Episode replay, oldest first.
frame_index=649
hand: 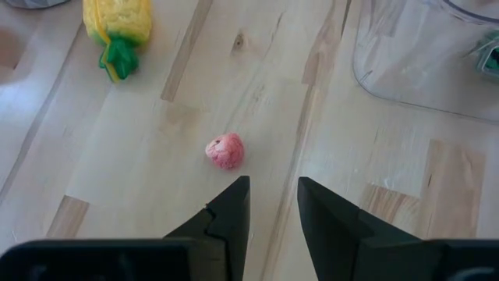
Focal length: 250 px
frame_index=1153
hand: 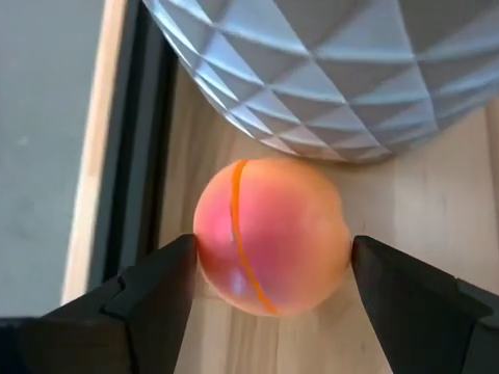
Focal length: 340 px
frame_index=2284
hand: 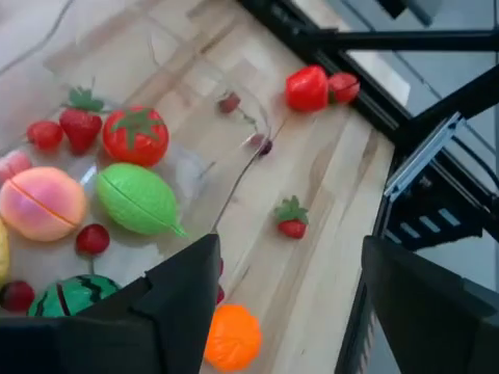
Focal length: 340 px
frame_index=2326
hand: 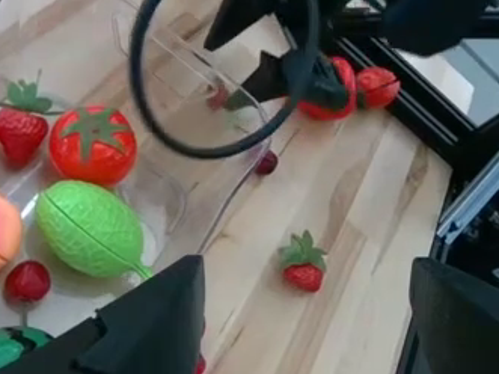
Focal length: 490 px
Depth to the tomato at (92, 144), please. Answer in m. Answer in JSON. {"estimate_m": 0.303}
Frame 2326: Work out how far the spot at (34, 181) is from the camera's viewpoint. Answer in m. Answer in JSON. {"estimate_m": 0.327}
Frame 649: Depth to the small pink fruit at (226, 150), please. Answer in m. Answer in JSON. {"estimate_m": 0.181}
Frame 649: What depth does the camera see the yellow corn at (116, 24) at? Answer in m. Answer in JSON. {"estimate_m": 0.184}
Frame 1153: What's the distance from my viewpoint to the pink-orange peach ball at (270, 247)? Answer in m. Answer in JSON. {"estimate_m": 0.097}
